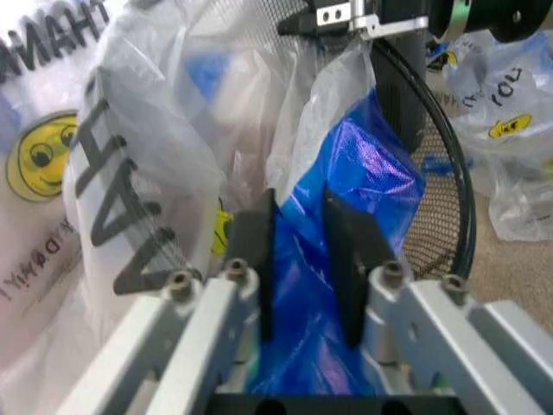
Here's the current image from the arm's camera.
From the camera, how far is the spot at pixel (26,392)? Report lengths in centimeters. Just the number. 26
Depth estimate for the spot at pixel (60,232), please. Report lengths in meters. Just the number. 0.32
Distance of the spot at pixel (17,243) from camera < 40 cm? yes
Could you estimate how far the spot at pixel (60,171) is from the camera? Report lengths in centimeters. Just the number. 33
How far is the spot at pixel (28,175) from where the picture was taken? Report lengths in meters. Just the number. 0.29
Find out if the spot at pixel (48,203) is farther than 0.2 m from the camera yes
